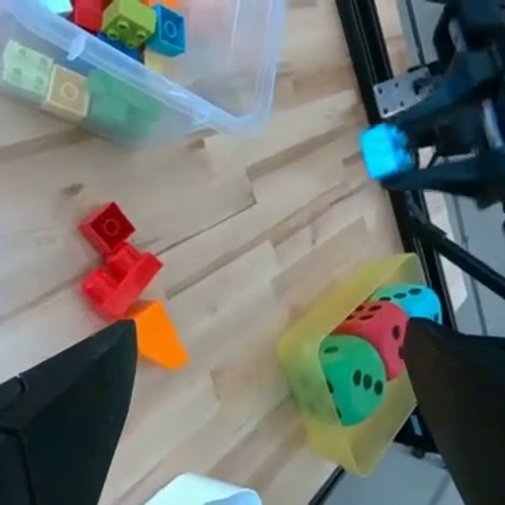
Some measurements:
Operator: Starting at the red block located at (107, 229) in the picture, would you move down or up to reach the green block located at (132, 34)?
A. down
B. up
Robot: B
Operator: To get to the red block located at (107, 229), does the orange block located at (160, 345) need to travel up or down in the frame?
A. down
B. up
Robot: B
